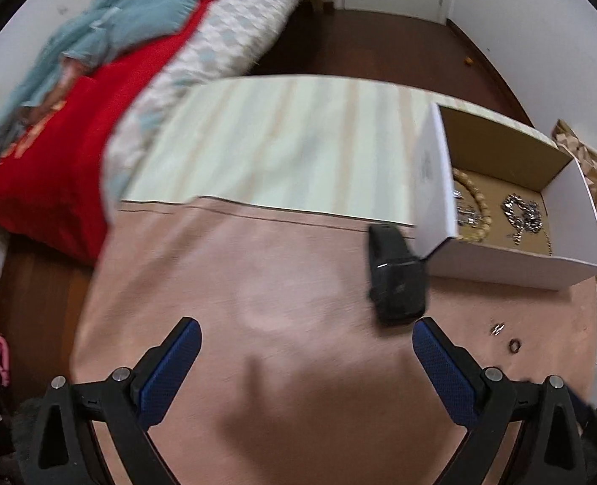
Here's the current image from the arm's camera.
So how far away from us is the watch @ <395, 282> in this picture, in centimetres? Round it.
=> 14
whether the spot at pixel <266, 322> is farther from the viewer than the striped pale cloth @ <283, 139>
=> no
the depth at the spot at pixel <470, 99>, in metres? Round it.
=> 0.88
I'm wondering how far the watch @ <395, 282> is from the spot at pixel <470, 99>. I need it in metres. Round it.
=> 1.26
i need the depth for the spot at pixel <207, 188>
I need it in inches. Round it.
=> 9
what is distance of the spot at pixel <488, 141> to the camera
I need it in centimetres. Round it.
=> 17
